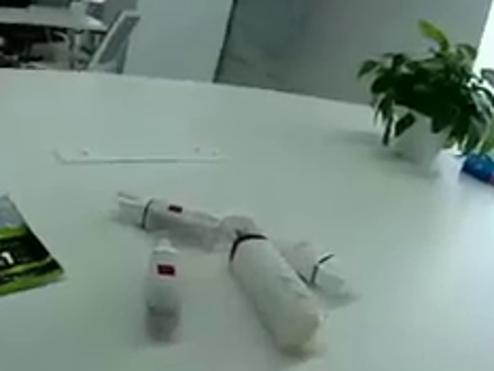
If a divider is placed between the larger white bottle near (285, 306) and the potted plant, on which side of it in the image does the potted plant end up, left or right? Right.
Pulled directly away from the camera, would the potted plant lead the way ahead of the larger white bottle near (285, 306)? Yes.
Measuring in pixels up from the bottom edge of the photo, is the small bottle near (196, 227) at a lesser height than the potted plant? Yes.
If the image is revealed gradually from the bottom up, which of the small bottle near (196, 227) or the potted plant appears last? The potted plant.
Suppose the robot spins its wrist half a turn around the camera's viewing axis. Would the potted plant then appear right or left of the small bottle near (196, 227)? Left.
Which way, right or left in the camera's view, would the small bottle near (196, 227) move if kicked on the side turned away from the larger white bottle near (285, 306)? Right.
